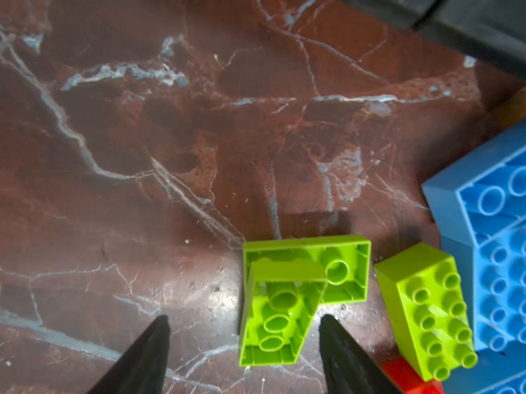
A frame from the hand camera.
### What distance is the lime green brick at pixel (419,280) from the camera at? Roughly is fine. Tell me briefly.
Somewhere near 114 mm.

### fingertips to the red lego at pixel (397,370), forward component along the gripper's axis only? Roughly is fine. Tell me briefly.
Roughly 19 mm.

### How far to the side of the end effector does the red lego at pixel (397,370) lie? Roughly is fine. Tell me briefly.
Looks like 95 mm to the right.

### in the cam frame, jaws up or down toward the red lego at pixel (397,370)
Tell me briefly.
In the picture, down.

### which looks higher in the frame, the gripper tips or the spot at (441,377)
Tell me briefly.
In the frame, the gripper tips appear higher than the spot at (441,377).

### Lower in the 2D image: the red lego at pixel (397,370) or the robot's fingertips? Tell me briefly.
In the 2D image, the red lego at pixel (397,370) appears lower than the robot's fingertips.

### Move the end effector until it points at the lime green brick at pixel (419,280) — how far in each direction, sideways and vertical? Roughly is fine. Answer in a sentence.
It needs 88 mm to the right and 3 mm up.

